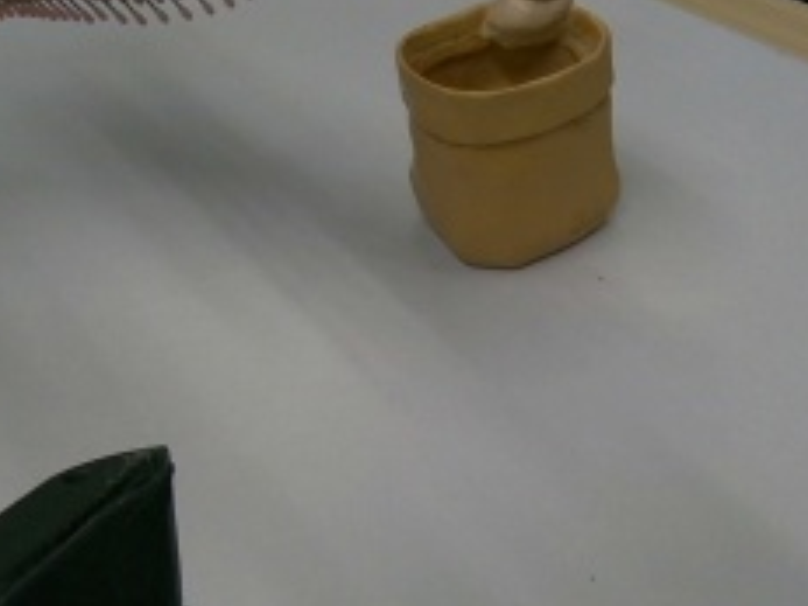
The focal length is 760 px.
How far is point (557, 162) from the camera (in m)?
0.275
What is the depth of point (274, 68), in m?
0.418
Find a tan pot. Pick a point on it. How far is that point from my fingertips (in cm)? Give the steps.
Where the fingertips would meet: at (531, 457), depth: about 11.2 cm
Tan pot: at (508, 141), depth: about 26.2 cm
Ahead = object depth - fingertip depth = 26.2 - 11.2 = 15.0 cm
Right of the fingertips: about 0.4 cm
Down from the fingertips: about -10.0 cm
Total distance = sqrt(ahead^2 + right^2 + down^2) = sqrt(15.0^2 + 0.4^2 + (-10.0)^2) = 18.0 cm
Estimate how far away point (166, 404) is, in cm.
27.8
